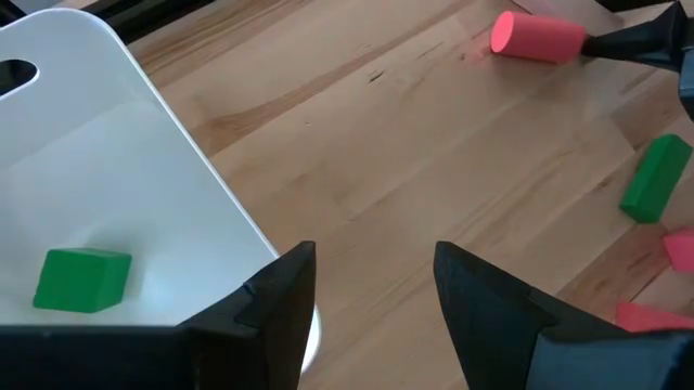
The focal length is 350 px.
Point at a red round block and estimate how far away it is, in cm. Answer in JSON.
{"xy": [531, 37], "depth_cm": 26.4}
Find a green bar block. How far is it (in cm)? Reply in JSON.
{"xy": [664, 163], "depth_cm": 28.0}
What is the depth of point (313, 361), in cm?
22.9
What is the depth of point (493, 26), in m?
0.284
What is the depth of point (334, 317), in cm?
23.5
